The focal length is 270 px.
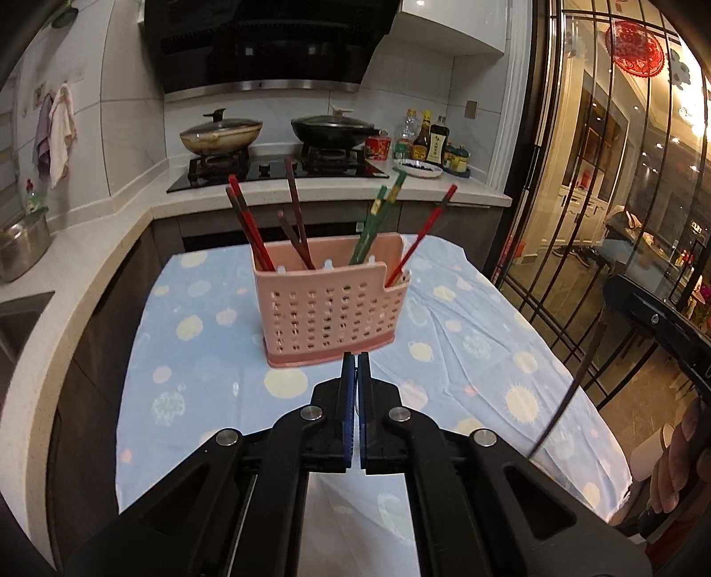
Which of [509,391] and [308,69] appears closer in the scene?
[509,391]

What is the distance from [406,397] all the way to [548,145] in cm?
107.2

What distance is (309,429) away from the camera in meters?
0.072

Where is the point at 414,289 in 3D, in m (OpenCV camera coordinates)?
(0.108, 0.002, 0.502)

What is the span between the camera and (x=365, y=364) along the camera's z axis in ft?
0.373

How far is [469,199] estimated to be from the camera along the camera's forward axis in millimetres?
930

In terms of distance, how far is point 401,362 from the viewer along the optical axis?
1.192 ft

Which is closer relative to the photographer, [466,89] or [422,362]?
[422,362]

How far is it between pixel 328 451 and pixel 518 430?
1.118 feet

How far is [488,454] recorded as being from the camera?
5.6cm

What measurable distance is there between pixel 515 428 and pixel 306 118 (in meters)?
1.101

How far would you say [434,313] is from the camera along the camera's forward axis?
1.484ft

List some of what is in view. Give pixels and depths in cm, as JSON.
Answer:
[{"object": "pink holder", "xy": [330, 306], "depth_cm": 29.8}]

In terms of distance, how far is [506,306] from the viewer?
1.629 feet

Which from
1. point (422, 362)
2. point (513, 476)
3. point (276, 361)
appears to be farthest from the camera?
point (422, 362)

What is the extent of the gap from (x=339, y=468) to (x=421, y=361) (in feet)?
1.051

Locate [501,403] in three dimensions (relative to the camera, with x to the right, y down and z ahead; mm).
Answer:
(201, 160, 316)

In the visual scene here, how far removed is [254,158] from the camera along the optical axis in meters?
1.040
